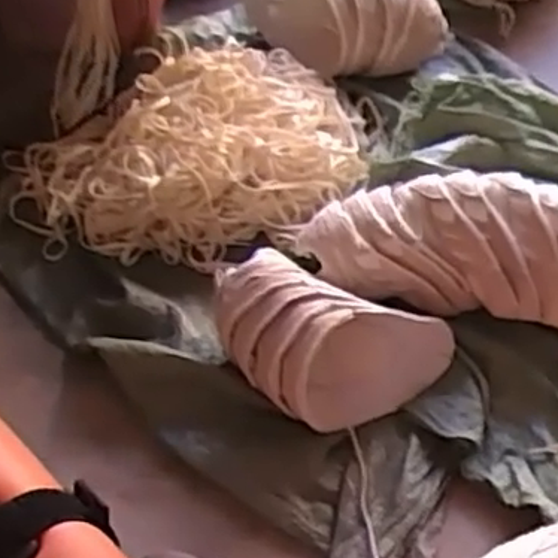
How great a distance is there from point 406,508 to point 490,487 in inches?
4.10

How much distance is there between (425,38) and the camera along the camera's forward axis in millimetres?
1357

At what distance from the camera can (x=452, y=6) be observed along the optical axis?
1521mm

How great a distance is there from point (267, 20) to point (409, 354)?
2.117ft

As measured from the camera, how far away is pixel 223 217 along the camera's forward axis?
1.188 meters

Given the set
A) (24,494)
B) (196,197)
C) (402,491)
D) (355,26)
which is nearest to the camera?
(24,494)

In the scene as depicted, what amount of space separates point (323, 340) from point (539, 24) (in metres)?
0.808

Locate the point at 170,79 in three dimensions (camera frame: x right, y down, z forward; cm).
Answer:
(-14.7, -27.3, 125.0)

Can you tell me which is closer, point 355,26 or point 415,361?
point 415,361

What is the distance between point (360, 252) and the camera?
1068mm

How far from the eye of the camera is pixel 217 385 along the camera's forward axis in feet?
3.440

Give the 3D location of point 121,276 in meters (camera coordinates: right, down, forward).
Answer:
(-0.198, -0.002, 1.139)

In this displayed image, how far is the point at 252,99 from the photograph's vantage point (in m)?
1.231

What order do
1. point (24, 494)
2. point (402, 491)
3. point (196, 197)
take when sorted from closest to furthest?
point (24, 494)
point (402, 491)
point (196, 197)

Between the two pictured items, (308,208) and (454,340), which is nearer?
(454,340)

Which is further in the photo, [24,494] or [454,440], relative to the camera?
[454,440]

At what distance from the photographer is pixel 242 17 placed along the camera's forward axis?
4.768ft

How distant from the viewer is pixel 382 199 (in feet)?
3.612

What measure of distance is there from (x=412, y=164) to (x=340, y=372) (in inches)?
12.97

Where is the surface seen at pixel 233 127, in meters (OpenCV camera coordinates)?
(-0.059, -0.201, 1.202)

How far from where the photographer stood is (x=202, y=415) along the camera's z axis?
103.6cm

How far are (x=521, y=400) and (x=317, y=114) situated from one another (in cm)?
49.4

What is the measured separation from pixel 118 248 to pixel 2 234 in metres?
0.160
